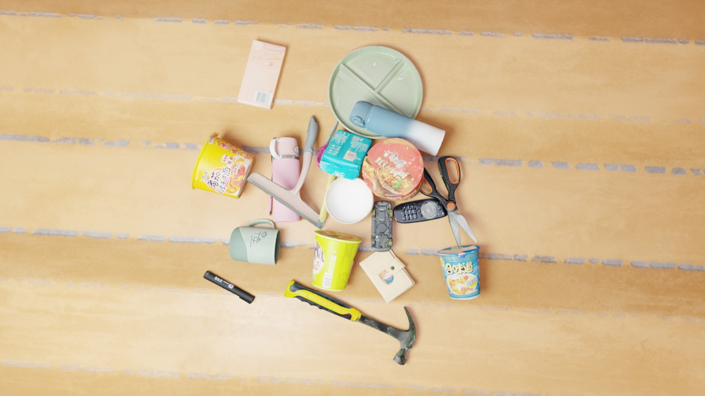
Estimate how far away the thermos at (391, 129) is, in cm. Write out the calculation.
Opposite edges: (352, 110), (441, 144)
Actual span across the line of sight: about 22.3 cm
Span in the image = sqrt((441 - 352)^2 + (144 - 110)^2) = 95 px
Focal length: about 510 px
Distance = focal length * actual span / span in the image = 510 * 22.3 / 95 = 119.7 cm
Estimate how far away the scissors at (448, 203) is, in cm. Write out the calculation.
Opposite edges: (439, 157), (460, 247)
Actual span across the line of sight: about 21.7 cm
Span in the image = sqrt((460 - 439)^2 + (247 - 157)^2) = 92 px
Distance = focal length * actual span / span in the image = 510 * 21.7 / 92 = 120.3 cm
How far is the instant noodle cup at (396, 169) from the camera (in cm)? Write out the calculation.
Opposite edges: (361, 169), (424, 169)
Actual span across the line of sight: about 14.3 cm
Span in the image = 424 - 361 = 63 px
Distance = focal length * actual span / span in the image = 510 * 14.3 / 63 = 115.8 cm
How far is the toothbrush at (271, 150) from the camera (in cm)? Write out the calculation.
Opposite edges: (272, 138), (269, 214)
Actual span across the line of sight: about 18.3 cm
Span in the image = sqrt((272 - 269)^2 + (214 - 138)^2) = 76 px
Distance = focal length * actual span / span in the image = 510 * 18.3 / 76 = 122.8 cm
